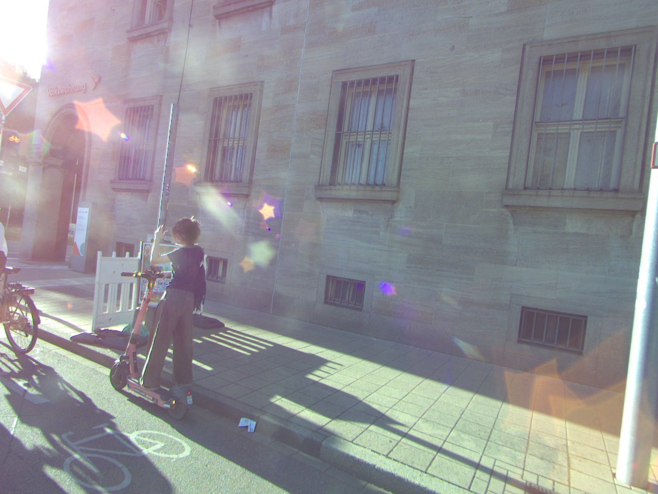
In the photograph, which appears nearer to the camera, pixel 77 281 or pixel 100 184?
pixel 77 281

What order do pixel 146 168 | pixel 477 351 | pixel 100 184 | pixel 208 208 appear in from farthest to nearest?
pixel 100 184 → pixel 146 168 → pixel 208 208 → pixel 477 351

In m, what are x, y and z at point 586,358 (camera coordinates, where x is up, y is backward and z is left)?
(-1.49, -5.77, -3.55)

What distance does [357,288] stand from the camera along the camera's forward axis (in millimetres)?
7584

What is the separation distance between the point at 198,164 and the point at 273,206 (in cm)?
251

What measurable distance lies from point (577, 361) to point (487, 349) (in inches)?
45.9

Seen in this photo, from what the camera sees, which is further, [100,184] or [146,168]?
[100,184]

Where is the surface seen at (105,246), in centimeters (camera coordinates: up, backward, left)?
(1, -1119, 634)

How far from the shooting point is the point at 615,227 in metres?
5.74

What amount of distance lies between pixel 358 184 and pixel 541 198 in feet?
10.4

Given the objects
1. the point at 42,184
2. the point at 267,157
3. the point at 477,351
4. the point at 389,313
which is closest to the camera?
the point at 477,351

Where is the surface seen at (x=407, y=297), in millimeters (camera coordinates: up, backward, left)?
(-836, -7002, -1338)

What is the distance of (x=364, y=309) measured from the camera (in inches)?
289

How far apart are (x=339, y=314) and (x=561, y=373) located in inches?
141

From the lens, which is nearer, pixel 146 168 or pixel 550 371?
pixel 550 371

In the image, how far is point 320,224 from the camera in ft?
26.0

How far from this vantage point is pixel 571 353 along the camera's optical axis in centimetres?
590

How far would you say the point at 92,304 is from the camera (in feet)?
24.4

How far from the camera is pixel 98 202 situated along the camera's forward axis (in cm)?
1148

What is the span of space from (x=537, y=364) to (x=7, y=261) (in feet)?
23.3

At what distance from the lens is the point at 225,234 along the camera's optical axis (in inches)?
356

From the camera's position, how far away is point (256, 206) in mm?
8706

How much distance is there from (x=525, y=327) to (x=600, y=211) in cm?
186
